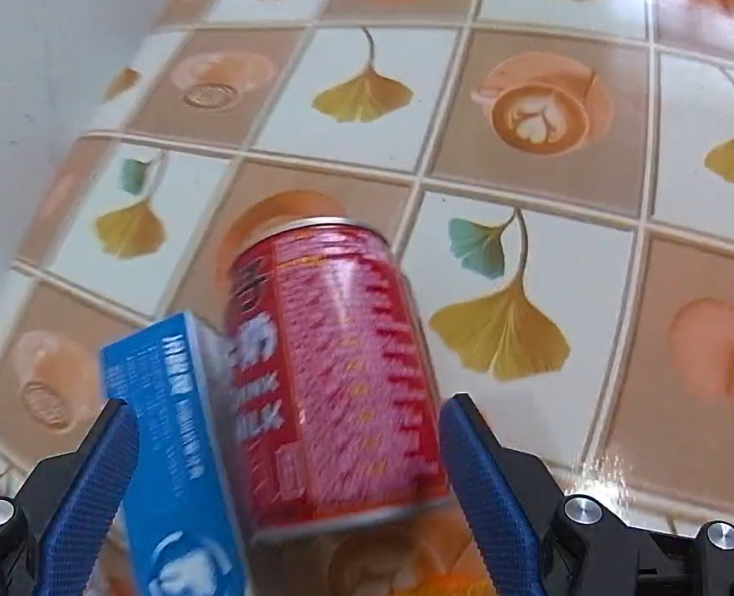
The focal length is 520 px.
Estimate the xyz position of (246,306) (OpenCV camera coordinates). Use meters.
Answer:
(-0.035, 0.003, 0.152)

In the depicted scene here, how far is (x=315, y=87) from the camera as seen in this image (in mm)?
261

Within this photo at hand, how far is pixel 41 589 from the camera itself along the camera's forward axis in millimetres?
56

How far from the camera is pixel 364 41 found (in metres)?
0.263

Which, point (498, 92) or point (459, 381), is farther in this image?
point (498, 92)

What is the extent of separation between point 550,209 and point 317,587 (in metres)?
0.170

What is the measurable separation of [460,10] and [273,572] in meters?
0.279

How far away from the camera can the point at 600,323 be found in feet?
0.589

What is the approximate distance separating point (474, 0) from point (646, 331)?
0.193m

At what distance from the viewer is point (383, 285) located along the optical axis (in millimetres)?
154

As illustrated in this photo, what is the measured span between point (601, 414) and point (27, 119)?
1.255 ft

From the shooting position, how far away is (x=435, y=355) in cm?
19.4

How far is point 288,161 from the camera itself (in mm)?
248

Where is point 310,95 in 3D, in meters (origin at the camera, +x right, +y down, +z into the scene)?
(-0.027, -0.106, 0.259)

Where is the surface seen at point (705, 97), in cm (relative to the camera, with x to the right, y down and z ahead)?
(16.0, -8.8, 19.2)

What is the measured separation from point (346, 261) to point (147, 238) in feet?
0.487

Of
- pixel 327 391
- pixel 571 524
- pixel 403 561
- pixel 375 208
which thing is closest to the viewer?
pixel 571 524

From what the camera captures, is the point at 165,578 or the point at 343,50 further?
the point at 343,50

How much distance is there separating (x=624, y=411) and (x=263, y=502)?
124mm

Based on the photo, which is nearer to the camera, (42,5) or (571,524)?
(571,524)

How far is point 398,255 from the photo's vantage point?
8.38 inches

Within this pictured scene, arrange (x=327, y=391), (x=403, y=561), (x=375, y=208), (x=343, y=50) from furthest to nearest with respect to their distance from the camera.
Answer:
(x=343, y=50) > (x=375, y=208) > (x=403, y=561) > (x=327, y=391)

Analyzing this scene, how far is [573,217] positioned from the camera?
19.6cm
